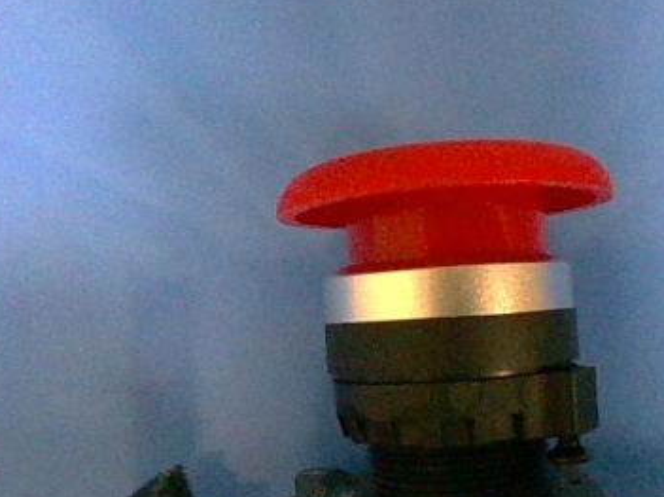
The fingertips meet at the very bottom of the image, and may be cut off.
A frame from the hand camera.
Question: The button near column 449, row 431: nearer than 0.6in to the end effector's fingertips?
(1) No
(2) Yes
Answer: (1)

